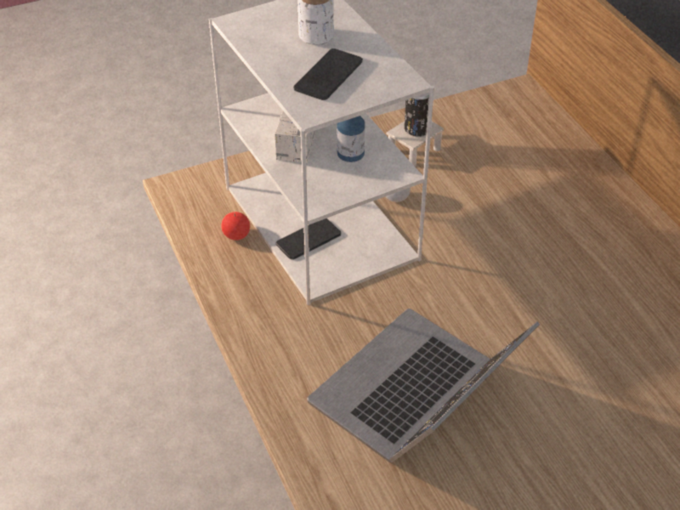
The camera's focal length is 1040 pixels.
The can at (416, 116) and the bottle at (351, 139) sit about 0.39 metres from each other.
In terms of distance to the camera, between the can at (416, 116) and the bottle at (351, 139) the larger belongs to the can.
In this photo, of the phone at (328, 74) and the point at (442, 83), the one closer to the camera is the phone at (328, 74).
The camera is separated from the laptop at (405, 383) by 2.10 metres.
